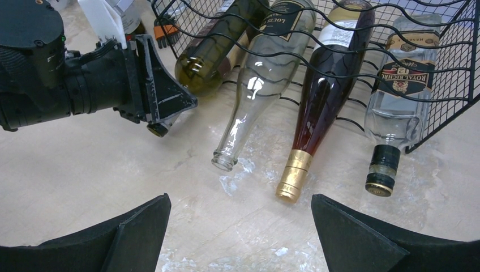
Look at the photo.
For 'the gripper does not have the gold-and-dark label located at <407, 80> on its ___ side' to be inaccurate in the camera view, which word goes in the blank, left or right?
Right.

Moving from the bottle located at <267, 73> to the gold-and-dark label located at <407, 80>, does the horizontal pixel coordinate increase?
Yes.

